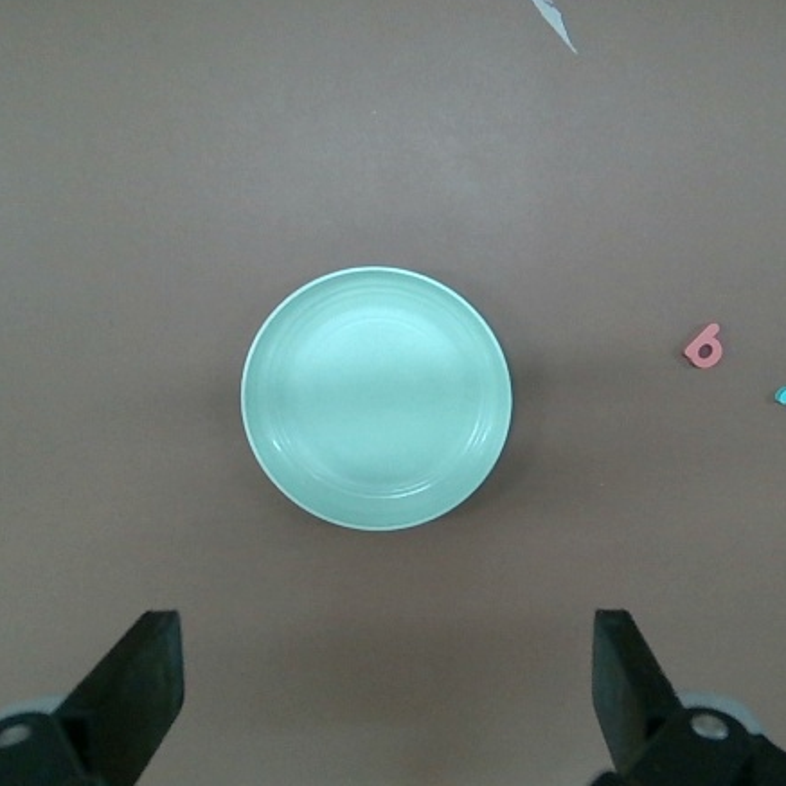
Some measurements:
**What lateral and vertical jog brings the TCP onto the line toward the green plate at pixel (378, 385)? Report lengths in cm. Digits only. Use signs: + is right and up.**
(-3.2, 1.2)

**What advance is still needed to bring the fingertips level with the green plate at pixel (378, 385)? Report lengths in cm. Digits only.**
37.0

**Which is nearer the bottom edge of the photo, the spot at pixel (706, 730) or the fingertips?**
the spot at pixel (706, 730)

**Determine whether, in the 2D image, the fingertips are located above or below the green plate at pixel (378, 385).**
below

